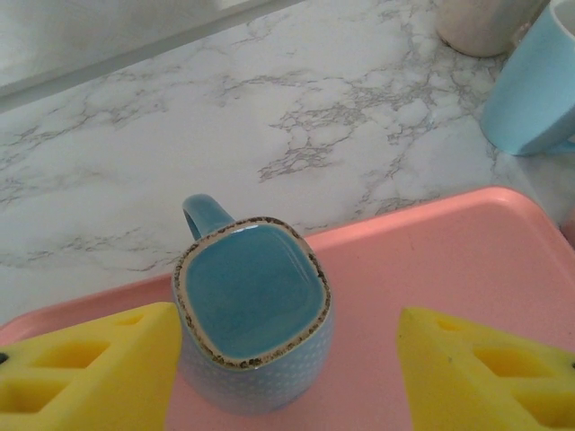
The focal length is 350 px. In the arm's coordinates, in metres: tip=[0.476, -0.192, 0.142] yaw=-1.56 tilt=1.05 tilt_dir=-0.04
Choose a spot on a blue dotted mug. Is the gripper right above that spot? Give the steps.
Blue dotted mug: at (252, 314)
Where the gripper would land: (284, 338)
Gap right in the picture: about -0.011 m
Gap up in the picture: about 0.007 m
Picture right, in the arm's axes = (cos(yaw), sin(yaw)) = (cos(-1.56), sin(-1.56)) = (0.011, -1.000)
Picture up, in the arm's axes = (-sin(yaw), cos(yaw)) = (1.000, 0.011)
Move = gap right * picture right + gap up * picture up = -0.011 * (0.011, -1.000) + 0.007 * (1.000, 0.011) = (0.007, 0.011) m
Target = tip + move = (0.476, -0.192) + (0.007, 0.011) = (0.483, -0.181) m
Distance to move = sqrt(0.007^2 + 0.011^2) = 0.013 m
Lined up (within 0.02 m)? 0.013 < 0.02, so yes
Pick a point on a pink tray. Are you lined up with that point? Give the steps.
Pink tray: at (422, 260)
Where the gripper would land: (284, 338)
Gap right in the picture: about 0.104 m
Gap up in the picture: about 0.075 m
Picture right, in the arm's axes = (cos(yaw), sin(yaw)) = (cos(-1.56), sin(-1.56)) = (0.011, -1.000)
Picture up, in the arm's axes = (-sin(yaw), cos(yaw)) = (1.000, 0.011)
Move = gap right * picture right + gap up * picture up = 0.104 * (0.011, -1.000) + 0.075 * (1.000, 0.011) = (0.076, -0.103) m
Target = tip + move = (0.476, -0.192) + (0.076, -0.103) = (0.552, -0.295) m
Distance to move = sqrt(0.076^2 + (-0.103)^2) = 0.128 m
Lined up (within 0.02 m)? 0.128 >= 0.02, so no
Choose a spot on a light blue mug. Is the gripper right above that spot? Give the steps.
Light blue mug: at (539, 90)
Where the gripper would land: (284, 338)
Gap right in the picture: about 0.183 m
Gap up in the picture: about 0.182 m
Picture right, in the arm's axes = (cos(yaw), sin(yaw)) = (cos(-1.56), sin(-1.56)) = (0.011, -1.000)
Picture up, in the arm's axes = (-sin(yaw), cos(yaw)) = (1.000, 0.011)
Move = gap right * picture right + gap up * picture up = 0.183 * (0.011, -1.000) + 0.182 * (1.000, 0.011) = (0.184, -0.181) m
Target = tip + move = (0.476, -0.192) + (0.184, -0.181) = (0.660, -0.373) m
Distance to move = sqrt(0.184^2 + (-0.181)^2) = 0.258 m
Lined up (within 0.02 m)? 0.258 >= 0.02, so no
